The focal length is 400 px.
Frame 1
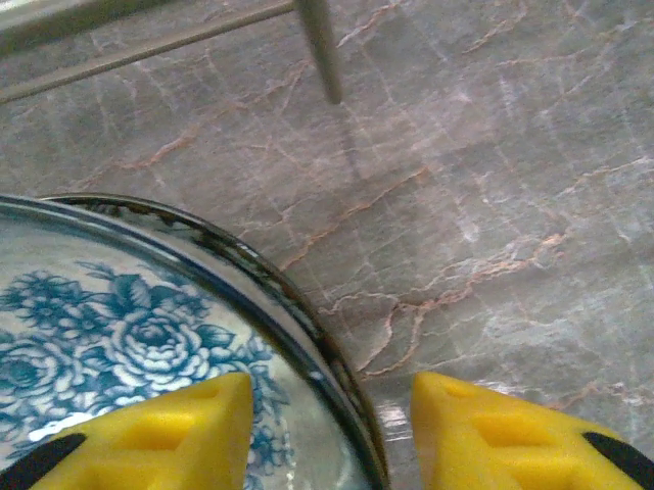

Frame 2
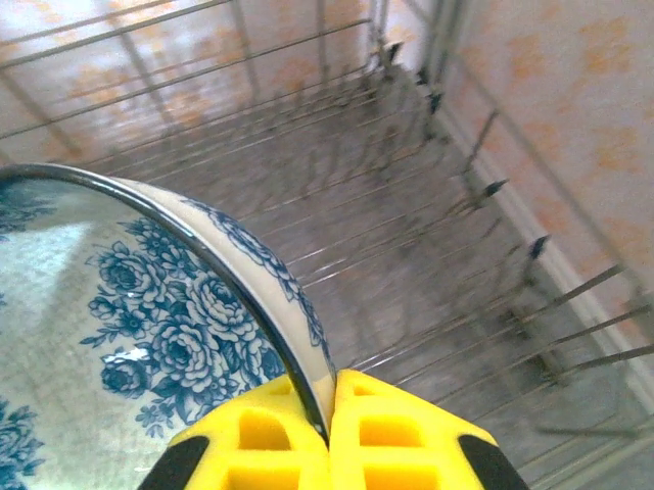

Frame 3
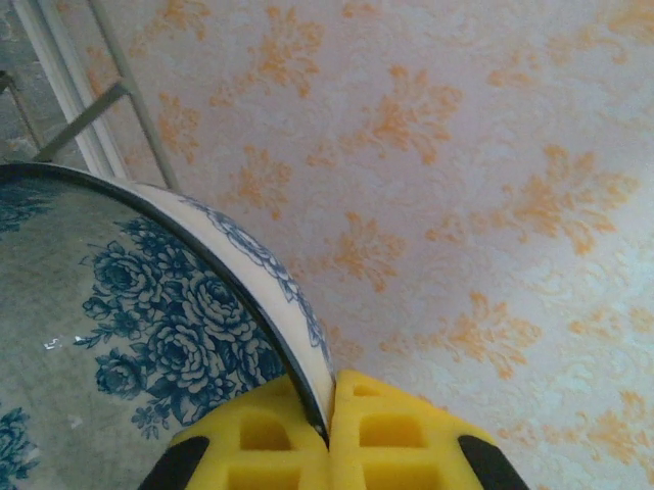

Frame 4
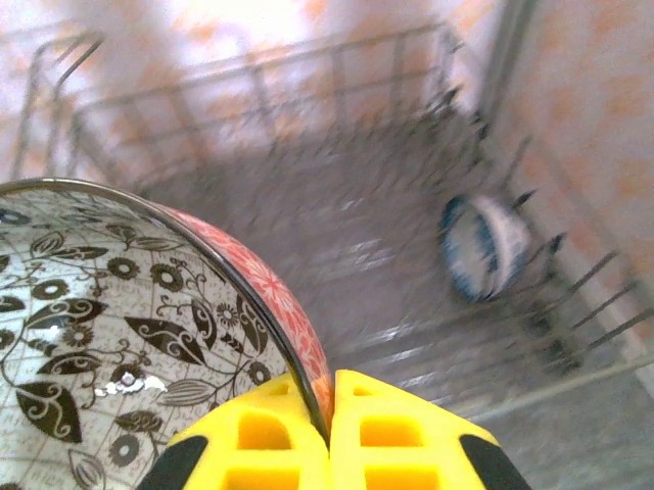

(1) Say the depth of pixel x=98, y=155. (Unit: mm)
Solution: About 589 mm.
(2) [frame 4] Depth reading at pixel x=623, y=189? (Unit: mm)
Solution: About 471 mm.
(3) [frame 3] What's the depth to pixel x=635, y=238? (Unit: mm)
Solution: About 196 mm.
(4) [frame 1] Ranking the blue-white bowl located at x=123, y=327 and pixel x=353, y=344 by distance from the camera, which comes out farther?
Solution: Pixel x=353, y=344.
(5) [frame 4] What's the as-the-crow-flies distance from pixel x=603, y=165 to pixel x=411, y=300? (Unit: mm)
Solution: About 292 mm.
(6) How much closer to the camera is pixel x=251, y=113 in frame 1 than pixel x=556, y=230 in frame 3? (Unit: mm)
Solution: 83 mm.
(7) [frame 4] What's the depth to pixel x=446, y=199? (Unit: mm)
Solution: About 578 mm.
